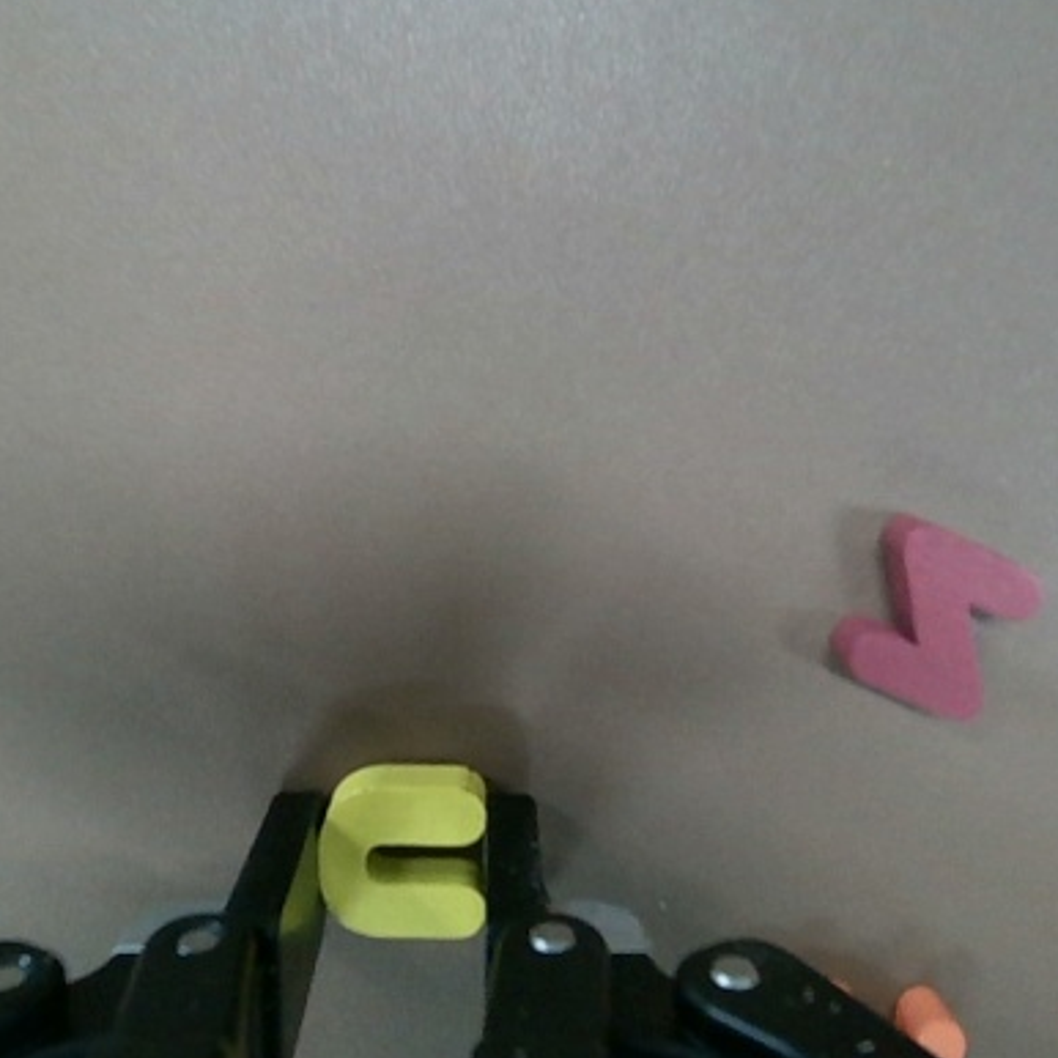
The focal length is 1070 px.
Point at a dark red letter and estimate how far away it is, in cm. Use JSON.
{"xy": [938, 618], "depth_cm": 14.6}
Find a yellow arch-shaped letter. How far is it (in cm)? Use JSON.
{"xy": [407, 845], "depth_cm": 15.1}
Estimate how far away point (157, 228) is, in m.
0.139
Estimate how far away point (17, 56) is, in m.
0.135
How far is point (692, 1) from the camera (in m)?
0.138
